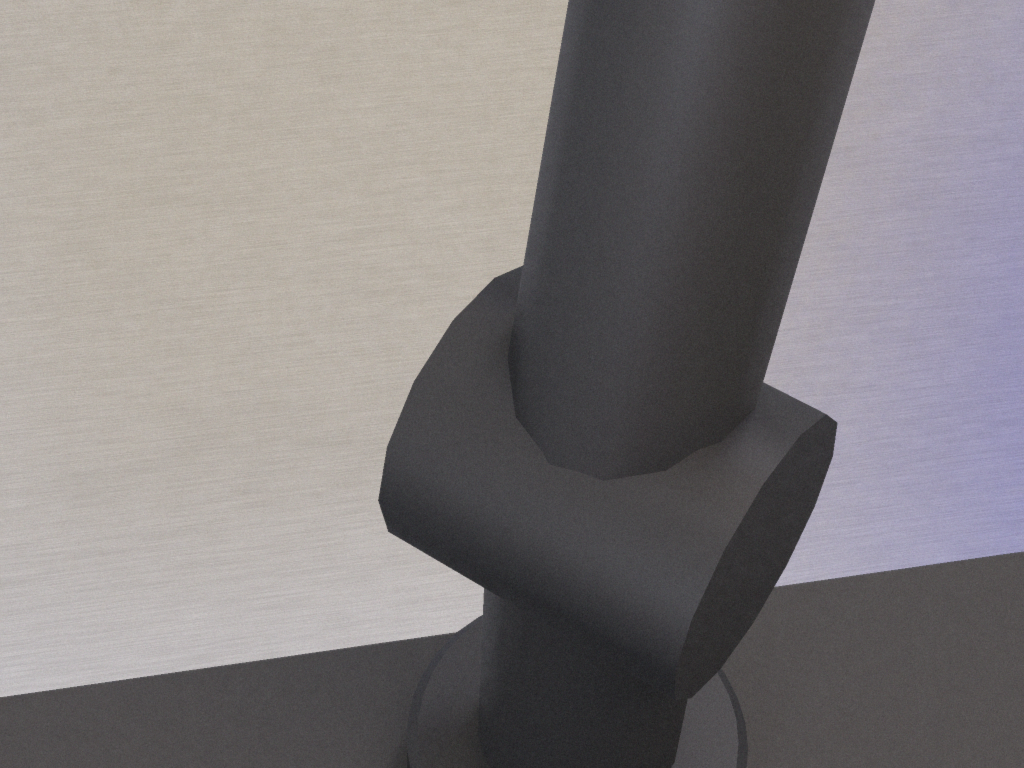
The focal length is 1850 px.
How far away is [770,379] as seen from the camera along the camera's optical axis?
1.775 metres

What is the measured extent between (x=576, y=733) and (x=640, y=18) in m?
0.265

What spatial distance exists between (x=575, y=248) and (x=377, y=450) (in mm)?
1246

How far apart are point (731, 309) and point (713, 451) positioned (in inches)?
1.95

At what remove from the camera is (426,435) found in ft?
1.724

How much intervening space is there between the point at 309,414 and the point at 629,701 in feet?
3.828

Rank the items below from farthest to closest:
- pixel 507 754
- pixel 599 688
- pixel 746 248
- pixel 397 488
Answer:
pixel 507 754, pixel 599 688, pixel 397 488, pixel 746 248

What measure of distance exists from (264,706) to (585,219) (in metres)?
0.317

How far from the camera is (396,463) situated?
0.532 meters

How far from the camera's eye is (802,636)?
2.414 feet

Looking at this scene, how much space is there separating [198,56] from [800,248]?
1.669 meters

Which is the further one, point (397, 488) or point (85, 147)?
point (85, 147)

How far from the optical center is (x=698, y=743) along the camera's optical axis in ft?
2.175

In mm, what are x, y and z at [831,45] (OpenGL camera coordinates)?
(73, 77, -423)

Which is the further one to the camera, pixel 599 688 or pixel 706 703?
pixel 706 703

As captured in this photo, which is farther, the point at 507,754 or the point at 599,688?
the point at 507,754

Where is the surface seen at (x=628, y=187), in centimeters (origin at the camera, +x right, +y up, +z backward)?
(2.8, 4.7, -44.6)

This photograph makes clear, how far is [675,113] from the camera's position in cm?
42.8

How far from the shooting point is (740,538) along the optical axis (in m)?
0.502

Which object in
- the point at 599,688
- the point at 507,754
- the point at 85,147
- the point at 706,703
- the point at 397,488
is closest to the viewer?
the point at 397,488

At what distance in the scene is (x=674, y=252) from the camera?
1.487ft

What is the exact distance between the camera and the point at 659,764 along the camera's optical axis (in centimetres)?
63.4

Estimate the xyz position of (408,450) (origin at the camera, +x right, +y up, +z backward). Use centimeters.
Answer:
(-3.0, -1.9, -52.8)
